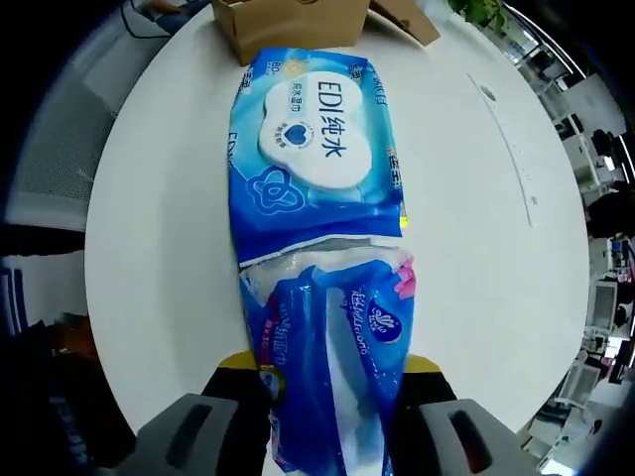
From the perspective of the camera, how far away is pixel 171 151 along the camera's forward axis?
0.442 ft

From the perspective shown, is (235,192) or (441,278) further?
(441,278)

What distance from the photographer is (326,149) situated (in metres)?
0.116

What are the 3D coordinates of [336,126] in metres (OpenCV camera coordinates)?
(0.006, -0.084, 0.119)

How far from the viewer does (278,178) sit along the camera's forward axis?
0.113 m

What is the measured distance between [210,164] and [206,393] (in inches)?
6.22

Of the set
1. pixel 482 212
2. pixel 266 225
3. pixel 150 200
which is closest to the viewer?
pixel 266 225

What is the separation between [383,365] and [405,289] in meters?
0.034

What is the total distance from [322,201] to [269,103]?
84 millimetres

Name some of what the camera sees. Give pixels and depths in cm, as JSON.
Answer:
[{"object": "tissue pack", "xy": [332, 387], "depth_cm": 6.2}, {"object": "blue wipes pack", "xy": [314, 154], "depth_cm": 11.5}, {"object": "white tabletop", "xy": [476, 258], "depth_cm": 16.7}]

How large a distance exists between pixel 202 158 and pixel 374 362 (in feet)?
0.602

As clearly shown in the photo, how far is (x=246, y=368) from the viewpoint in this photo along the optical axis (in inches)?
3.10

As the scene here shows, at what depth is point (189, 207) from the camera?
13.5 cm

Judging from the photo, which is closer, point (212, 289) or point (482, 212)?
point (212, 289)

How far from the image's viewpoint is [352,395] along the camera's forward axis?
0.062m

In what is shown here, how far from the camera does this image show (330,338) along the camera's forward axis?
0.227 ft

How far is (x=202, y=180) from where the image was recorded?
13.8cm

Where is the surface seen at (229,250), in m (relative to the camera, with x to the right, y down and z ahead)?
(-0.069, -0.003, 0.138)
